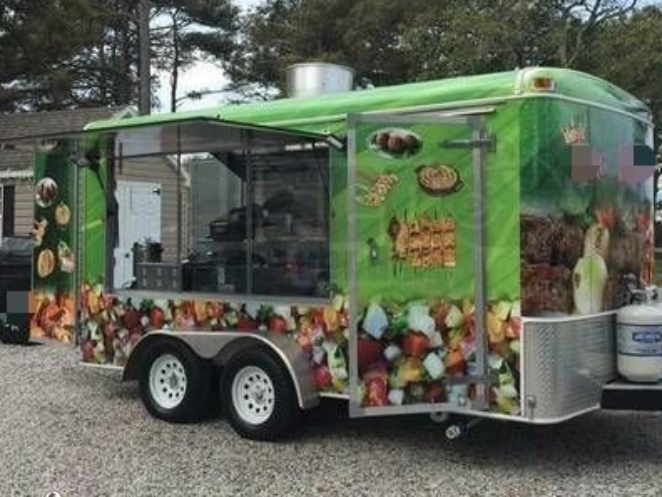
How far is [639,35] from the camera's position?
18.4 metres

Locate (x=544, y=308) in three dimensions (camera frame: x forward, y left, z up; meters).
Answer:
(5.18, -1.30, -0.37)

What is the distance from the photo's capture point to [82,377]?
881 centimetres

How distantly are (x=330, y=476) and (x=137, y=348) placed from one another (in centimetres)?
231

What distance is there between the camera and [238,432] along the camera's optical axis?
633 cm

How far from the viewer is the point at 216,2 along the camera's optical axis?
3065cm

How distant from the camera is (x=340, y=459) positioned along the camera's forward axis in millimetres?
5795

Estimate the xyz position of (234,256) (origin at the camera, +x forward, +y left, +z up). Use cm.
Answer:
(670, 74, -6)

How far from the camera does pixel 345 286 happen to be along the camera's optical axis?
5.84 meters

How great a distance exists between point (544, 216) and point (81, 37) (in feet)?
55.4

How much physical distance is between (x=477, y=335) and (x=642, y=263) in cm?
179

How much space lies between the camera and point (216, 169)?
6968 millimetres

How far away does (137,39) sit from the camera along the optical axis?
105ft

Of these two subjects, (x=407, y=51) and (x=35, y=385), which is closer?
(x=35, y=385)

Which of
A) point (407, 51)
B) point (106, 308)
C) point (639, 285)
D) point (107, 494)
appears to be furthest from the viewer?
point (407, 51)

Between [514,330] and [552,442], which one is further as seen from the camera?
[552,442]

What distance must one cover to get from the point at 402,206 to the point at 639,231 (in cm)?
197

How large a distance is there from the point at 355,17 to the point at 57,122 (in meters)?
12.0

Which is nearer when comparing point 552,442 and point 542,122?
point 542,122

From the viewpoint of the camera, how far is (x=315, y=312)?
19.8 feet

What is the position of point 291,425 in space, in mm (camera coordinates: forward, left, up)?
(6125, 271, -1241)

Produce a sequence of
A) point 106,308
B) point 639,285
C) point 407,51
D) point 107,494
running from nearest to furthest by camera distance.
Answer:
point 107,494
point 639,285
point 106,308
point 407,51

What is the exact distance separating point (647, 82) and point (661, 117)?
3450 millimetres
